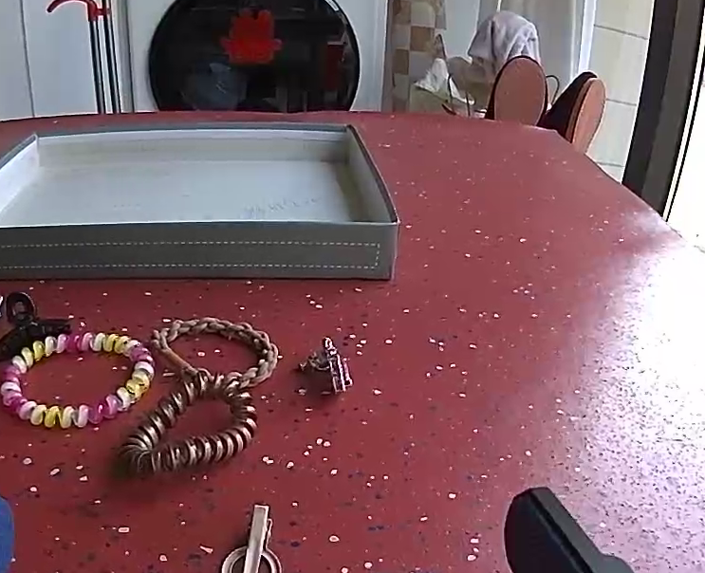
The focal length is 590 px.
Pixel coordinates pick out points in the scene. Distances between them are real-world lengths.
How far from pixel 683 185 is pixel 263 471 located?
3.957 feet

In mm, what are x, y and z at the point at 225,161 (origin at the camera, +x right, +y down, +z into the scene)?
(-109, -111, 497)

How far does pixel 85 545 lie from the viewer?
173 mm

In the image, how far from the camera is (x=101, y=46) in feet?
3.394

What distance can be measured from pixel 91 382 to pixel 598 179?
51.9 cm

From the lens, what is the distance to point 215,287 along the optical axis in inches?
12.84

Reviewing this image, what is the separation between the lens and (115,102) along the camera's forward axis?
1.111 meters

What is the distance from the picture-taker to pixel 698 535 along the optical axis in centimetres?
19.9

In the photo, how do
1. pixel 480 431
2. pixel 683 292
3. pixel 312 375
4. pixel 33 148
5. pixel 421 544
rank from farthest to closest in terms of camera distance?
pixel 33 148 > pixel 683 292 > pixel 312 375 > pixel 480 431 > pixel 421 544

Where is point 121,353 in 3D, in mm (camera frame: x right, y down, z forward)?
(-110, 32, 264)

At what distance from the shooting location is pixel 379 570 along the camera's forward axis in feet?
0.597

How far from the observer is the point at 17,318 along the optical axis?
25.7 cm

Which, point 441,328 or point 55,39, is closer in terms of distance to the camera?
point 441,328

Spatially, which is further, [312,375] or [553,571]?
[312,375]

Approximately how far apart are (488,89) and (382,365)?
1019 millimetres

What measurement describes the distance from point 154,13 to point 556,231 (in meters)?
1.133

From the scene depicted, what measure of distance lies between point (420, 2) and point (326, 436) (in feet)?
4.519

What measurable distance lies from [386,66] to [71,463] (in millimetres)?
1387

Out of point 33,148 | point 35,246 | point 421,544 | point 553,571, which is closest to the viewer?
point 553,571

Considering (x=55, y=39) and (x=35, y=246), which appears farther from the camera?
(x=55, y=39)

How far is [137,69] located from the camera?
126.2 cm

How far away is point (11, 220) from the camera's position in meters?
0.380

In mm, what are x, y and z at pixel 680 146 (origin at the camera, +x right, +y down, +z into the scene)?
(688, -294, 1048)
